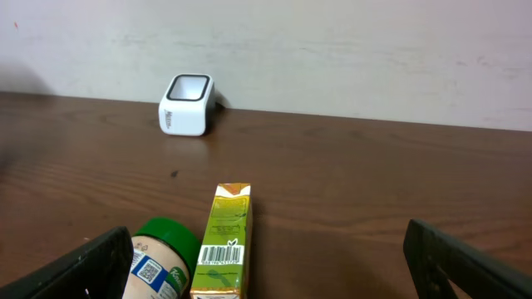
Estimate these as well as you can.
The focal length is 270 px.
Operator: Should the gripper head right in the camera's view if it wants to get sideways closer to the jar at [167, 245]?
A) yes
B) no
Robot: B
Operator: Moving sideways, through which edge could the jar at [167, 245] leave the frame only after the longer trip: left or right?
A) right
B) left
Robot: A
